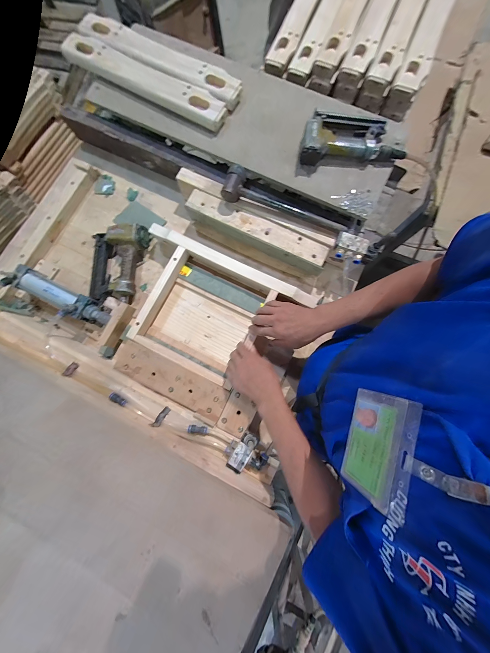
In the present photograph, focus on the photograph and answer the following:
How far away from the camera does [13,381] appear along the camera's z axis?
1.506 feet

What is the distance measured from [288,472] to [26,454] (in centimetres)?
49.8

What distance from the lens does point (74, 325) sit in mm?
638

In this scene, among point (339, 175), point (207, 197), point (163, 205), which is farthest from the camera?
point (163, 205)

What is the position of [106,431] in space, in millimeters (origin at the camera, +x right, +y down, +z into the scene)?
(-275, 208, 449)

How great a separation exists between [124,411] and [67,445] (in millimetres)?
107

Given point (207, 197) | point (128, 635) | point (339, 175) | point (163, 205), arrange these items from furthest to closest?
point (163, 205), point (207, 197), point (339, 175), point (128, 635)

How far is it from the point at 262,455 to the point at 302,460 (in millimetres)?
132

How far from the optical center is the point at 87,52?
2.108 ft

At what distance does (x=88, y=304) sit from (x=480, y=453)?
2.370 feet

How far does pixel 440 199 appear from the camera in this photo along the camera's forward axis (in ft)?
2.173

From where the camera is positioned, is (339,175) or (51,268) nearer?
(339,175)

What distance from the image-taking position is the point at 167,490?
0.423m

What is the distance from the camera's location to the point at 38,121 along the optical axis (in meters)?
1.286

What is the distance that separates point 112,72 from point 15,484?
1014 mm

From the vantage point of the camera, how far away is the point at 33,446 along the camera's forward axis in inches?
17.21

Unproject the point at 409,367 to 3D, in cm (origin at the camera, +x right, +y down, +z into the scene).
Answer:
(17.9, 4.5, 24.5)

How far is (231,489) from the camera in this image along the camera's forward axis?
0.434 m

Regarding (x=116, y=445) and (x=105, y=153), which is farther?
(x=105, y=153)

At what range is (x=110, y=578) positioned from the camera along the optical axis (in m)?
0.401

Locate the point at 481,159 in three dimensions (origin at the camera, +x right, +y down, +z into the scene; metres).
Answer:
(0.702, -0.495, 0.673)

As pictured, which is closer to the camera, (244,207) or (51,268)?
(244,207)

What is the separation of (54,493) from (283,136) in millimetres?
976
